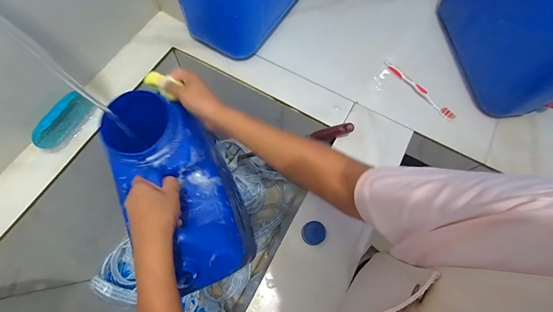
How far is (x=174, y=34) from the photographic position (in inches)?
24.44

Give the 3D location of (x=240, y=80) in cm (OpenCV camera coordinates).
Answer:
(-7.5, -15.6, 57.6)

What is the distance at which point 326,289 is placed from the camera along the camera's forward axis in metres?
0.430

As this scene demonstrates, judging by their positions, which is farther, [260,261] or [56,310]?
[260,261]

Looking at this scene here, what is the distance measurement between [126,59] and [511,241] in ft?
2.162

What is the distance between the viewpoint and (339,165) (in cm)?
39.1

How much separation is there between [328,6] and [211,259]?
63.8 centimetres

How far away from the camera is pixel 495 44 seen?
641 millimetres

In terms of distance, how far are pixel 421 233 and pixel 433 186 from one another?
0.140 ft

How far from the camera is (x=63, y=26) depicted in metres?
0.446

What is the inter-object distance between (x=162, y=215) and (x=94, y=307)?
47.8 centimetres

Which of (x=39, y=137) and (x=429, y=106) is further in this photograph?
(x=429, y=106)

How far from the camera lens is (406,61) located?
624 mm

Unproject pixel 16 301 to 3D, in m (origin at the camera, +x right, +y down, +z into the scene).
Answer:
(-0.475, 0.265, 0.506)

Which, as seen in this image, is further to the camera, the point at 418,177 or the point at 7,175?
the point at 7,175

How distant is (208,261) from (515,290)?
0.336 meters

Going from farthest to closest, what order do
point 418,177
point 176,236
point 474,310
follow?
point 176,236
point 418,177
point 474,310

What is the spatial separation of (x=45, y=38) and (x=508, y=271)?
2.057 feet

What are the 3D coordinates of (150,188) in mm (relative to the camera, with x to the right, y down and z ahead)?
(-167, 43, 367)

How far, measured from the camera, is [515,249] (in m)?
0.175

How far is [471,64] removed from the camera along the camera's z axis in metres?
0.751

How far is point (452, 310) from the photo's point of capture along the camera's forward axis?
0.625ft

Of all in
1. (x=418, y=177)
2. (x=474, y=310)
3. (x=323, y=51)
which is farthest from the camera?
(x=323, y=51)
